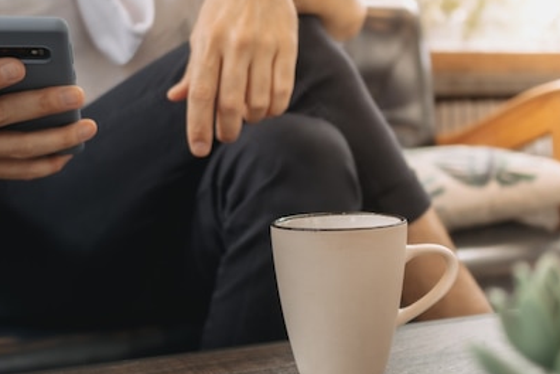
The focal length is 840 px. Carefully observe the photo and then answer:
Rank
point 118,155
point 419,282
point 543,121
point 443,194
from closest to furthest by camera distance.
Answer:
point 419,282
point 118,155
point 443,194
point 543,121

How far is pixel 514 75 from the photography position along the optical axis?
7.99 feet

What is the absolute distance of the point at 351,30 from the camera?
1126 millimetres

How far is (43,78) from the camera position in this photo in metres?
0.67

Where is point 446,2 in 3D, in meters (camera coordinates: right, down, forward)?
(0.49, -0.54, 2.48)

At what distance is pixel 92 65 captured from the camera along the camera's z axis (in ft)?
3.66

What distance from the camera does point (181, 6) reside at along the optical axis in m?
1.21

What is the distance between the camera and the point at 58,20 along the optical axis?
2.01ft

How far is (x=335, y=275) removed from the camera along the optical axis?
0.51 meters

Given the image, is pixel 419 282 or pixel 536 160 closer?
pixel 419 282

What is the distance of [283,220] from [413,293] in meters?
0.19

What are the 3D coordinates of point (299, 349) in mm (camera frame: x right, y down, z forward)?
(12, 104, 546)

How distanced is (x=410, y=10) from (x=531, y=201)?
598 millimetres

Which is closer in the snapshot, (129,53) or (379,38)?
(129,53)

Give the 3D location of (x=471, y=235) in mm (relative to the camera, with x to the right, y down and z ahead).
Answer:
(324, 82, 1446)

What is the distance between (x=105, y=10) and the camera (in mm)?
1086

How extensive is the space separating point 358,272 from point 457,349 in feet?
0.50

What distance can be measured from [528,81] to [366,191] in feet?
5.85

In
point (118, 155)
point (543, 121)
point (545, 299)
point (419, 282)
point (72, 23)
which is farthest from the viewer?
point (543, 121)

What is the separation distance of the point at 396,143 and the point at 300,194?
0.16m

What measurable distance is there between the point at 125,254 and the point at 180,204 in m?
0.08

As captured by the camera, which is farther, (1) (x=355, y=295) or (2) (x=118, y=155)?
(2) (x=118, y=155)

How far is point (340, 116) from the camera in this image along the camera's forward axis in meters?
0.82
